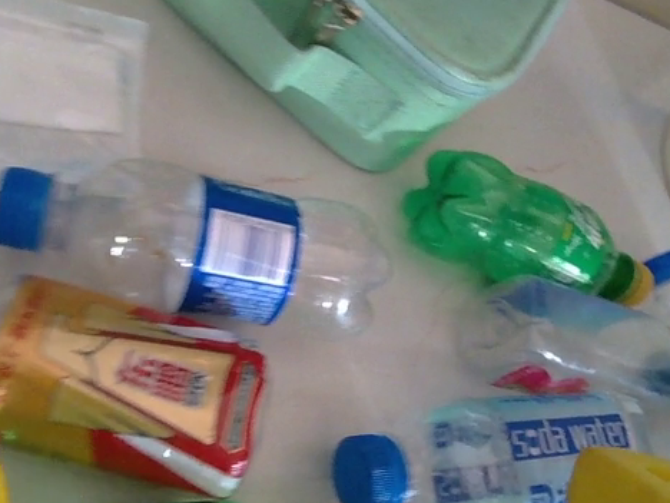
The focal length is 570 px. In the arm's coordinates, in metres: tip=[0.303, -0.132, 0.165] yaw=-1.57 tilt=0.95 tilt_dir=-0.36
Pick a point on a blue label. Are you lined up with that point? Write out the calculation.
Blue label: at (245, 261)
Spot straight below the gripper: (136, 499)
Offset right in the picture ≈ 0.028 m
Offset up in the picture ≈ 0.084 m
Picture right, in the arm's axes = (cos(yaw), sin(yaw)) = (cos(-1.57), sin(-1.57)) = (0.001, -1.000)
Picture up, in the arm's axes = (-sin(yaw), cos(yaw)) = (1.000, 0.001)
Move = offset right × picture right + offset up × picture up = 0.028 × (0.001, -1.000) + 0.084 × (1.000, 0.001) = (0.084, -0.028) m
Goal = tip + move = (0.303, -0.132) + (0.084, -0.028) = (0.387, -0.160) m
Distance to move = √(0.084² + (-0.028)²) = 0.089 m
Lined up (within 0.02 m)? 0.089 ≥ 0.02, so no
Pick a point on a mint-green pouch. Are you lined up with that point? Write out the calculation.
Mint-green pouch: at (377, 32)
Spot straight below the gripper: (136, 499)
Offset right in the picture ≈ 0.077 m
Offset up in the picture ≈ 0.192 m
Picture right, in the arm's axes = (cos(yaw), sin(yaw)) = (cos(-1.57), sin(-1.57)) = (0.001, -1.000)
Picture up, in the arm's axes = (-sin(yaw), cos(yaw)) = (1.000, 0.001)
Move = offset right × picture right + offset up × picture up = 0.077 × (0.001, -1.000) + 0.192 × (1.000, 0.001) = (0.192, -0.077) m
Goal = tip + move = (0.303, -0.132) + (0.192, -0.077) = (0.495, -0.209) m
Distance to move = √(0.192² + (-0.077)²) = 0.207 m
Lined up (within 0.02 m)? 0.207 ≥ 0.02, so no
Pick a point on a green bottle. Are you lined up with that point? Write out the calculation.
Green bottle: at (481, 215)
Spot straight below the gripper: (136, 499)
Offset right in the picture ≈ 0.160 m
Offset up in the picture ≈ 0.136 m
Picture right, in the arm's axes = (cos(yaw), sin(yaw)) = (cos(-1.57), sin(-1.57)) = (0.001, -1.000)
Picture up, in the arm's axes = (-sin(yaw), cos(yaw)) = (1.000, 0.001)
Move = offset right × picture right + offset up × picture up = 0.160 × (0.001, -1.000) + 0.136 × (1.000, 0.001) = (0.136, -0.160) m
Goal = tip + move = (0.303, -0.132) + (0.136, -0.160) = (0.439, -0.292) m
Distance to move = √(0.136² + (-0.160)²) = 0.210 m
Lined up (within 0.02 m)? 0.210 ≥ 0.02, so no
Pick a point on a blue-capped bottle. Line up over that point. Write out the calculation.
Blue-capped bottle: at (172, 240)
Spot straight below the gripper: (136, 499)
Offset right in the picture ≈ 0.000 m
Offset up in the picture ≈ 0.088 m
Picture right, in the arm's axes = (cos(yaw), sin(yaw)) = (cos(-1.57), sin(-1.57)) = (0.001, -1.000)
Picture up, in the arm's axes = (-sin(yaw), cos(yaw)) = (1.000, 0.001)
Move = offset right × picture right + offset up × picture up = 0.000 × (0.001, -1.000) + 0.088 × (1.000, 0.001) = (0.088, 0.000) m
Goal = tip + move = (0.303, -0.132) + (0.088, 0.000) = (0.391, -0.132) m
Distance to move = √(0.088² + 0.000²) = 0.088 m
Lined up already (within 0.02 m)? 0.088 ≥ 0.02, so no
